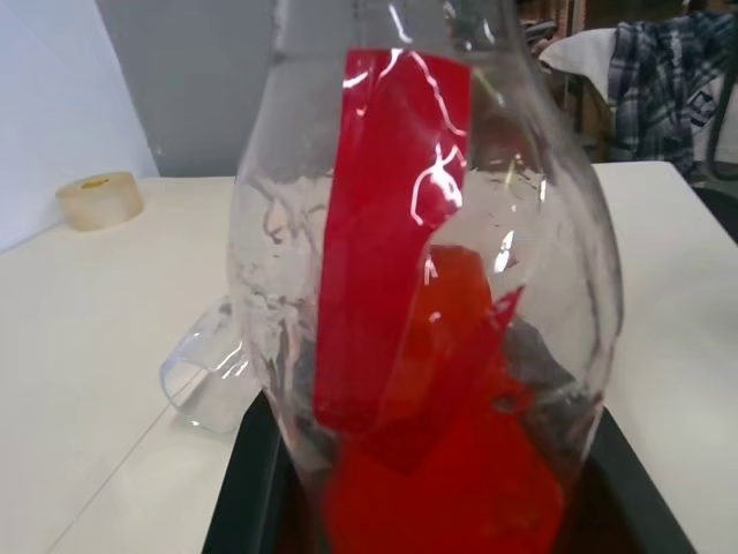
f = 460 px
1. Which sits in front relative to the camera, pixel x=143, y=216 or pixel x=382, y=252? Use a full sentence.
In the comparison between pixel x=143, y=216 and pixel x=382, y=252, the closer to the camera is pixel x=382, y=252.
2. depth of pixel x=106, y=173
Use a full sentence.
Relative to the camera, pixel x=106, y=173 sits at a depth of 71.3 centimetres.
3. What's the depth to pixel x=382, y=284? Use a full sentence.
The z-distance from the camera to pixel x=382, y=284 is 7.5 centimetres.
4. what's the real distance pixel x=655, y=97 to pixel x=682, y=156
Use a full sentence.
The distance of pixel x=655, y=97 from pixel x=682, y=156 is about 15.1 centimetres.
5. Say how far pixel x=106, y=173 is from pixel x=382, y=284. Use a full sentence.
The direct distance between pixel x=106, y=173 and pixel x=382, y=284 works out to 78.0 centimetres.
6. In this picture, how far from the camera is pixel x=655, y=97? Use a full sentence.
Seen from the camera, pixel x=655, y=97 lies at a depth of 104.8 centimetres.
